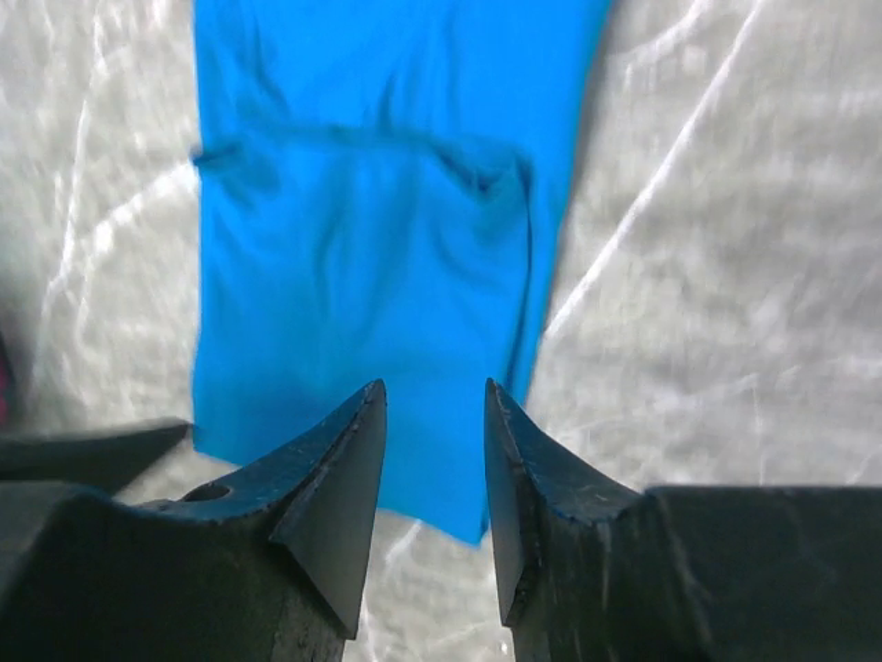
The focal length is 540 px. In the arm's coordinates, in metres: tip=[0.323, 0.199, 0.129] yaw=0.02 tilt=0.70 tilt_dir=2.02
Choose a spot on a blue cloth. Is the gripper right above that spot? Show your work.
Blue cloth: pixel (383, 164)
Going straight down, the gripper lands at: (518, 316)
Offset right in the image: about -0.066 m
Offset up in the image: about 0.066 m
Image right, in the arm's axes = (cos(yaw), sin(yaw)) = (cos(0.02), sin(0.02)) = (1.000, 0.020)
Image up, in the arm's axes = (-sin(yaw), cos(yaw)) = (-0.020, 1.000)
Move = offset right * image right + offset up * image up = -0.066 * (1.000, 0.020) + 0.066 * (-0.020, 1.000) = (-0.067, 0.065) m
Target = tip + move = (0.323, 0.199) + (-0.067, 0.065) = (0.256, 0.264) m
Distance to move = sqrt((-0.067)^2 + 0.065^2) = 0.093 m
Lined up (within 0.02 m)? 0.093 >= 0.02, so no
